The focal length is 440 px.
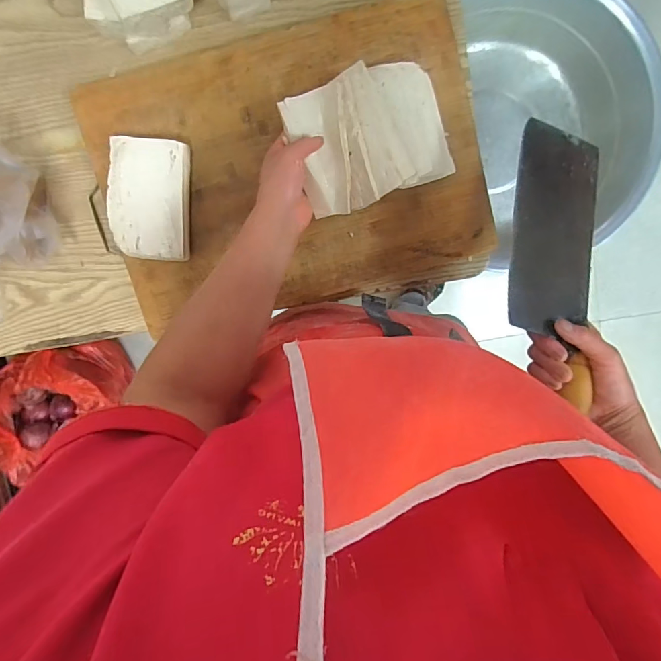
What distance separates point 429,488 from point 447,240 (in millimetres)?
452

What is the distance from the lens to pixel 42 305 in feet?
1.886

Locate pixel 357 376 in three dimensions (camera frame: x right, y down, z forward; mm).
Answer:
(14, 23, 231)

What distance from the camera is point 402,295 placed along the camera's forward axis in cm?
119.3

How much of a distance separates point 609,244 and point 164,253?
4.323 ft

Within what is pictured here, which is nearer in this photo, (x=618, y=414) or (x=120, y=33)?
(x=618, y=414)

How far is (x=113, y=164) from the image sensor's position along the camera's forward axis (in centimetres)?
50.5

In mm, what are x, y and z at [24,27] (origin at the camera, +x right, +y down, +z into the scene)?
(-381, -377, 520)

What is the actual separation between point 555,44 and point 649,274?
0.858m

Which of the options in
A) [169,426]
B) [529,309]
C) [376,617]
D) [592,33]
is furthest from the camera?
[592,33]

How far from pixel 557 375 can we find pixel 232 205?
413mm

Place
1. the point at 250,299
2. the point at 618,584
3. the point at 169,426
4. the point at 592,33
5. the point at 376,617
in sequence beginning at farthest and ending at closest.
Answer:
the point at 592,33
the point at 250,299
the point at 169,426
the point at 618,584
the point at 376,617

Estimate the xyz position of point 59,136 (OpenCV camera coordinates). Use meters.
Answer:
(-0.344, -0.247, 0.540)

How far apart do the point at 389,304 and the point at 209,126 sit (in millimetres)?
693

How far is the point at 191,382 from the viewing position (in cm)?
34.0

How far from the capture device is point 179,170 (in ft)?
1.656

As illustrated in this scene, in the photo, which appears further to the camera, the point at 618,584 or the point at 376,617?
the point at 618,584

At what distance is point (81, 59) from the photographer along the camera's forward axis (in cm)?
52.6

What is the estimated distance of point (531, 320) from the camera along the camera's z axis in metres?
0.432

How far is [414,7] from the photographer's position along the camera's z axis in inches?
19.90

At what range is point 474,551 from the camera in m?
0.185

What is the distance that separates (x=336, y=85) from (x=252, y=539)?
1.495 feet

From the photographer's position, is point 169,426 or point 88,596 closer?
point 88,596
